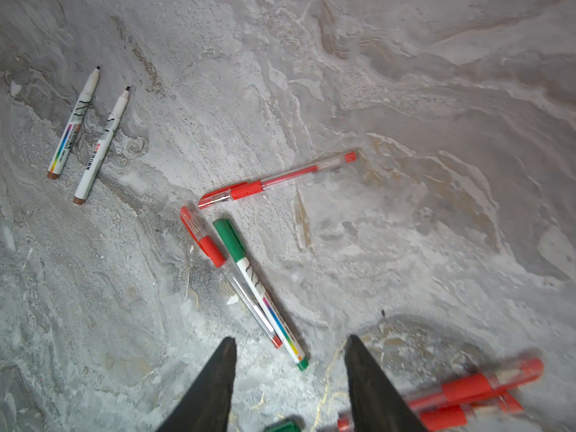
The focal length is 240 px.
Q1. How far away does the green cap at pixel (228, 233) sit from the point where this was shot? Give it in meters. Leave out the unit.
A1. 0.220

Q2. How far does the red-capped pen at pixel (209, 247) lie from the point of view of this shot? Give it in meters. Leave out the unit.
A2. 0.225

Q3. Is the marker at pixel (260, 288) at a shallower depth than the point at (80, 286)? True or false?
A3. True.

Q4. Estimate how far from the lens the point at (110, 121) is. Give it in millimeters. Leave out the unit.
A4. 259

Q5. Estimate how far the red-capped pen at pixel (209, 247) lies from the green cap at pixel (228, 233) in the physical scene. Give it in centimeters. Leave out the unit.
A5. 2.3

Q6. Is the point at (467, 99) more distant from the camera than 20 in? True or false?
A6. False.

